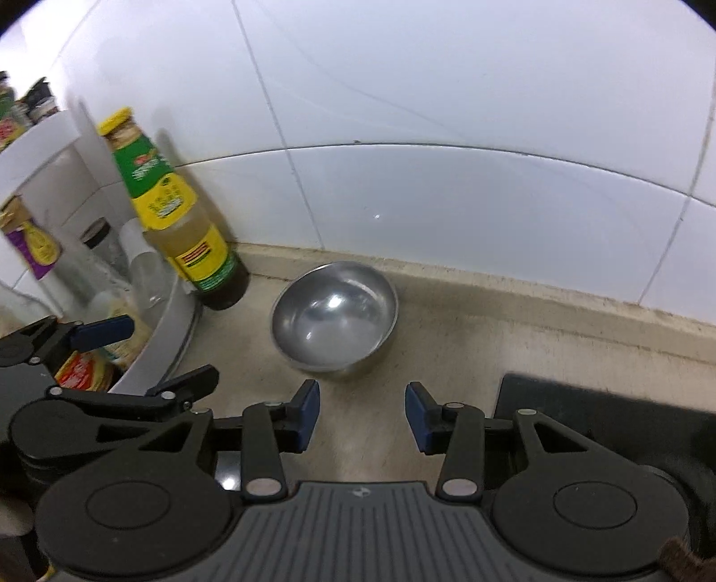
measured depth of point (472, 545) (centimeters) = 4
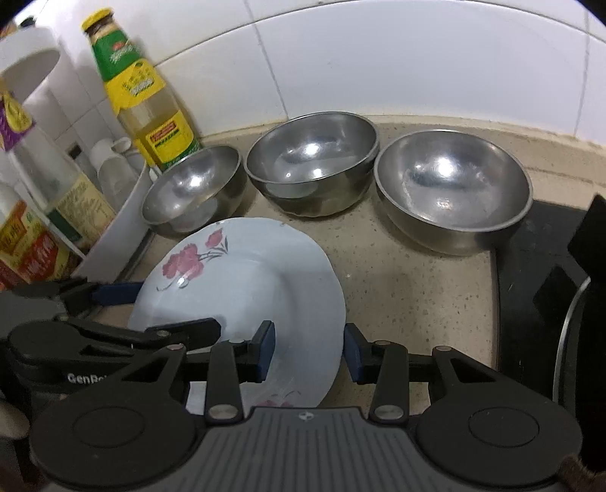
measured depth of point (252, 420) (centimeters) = 5
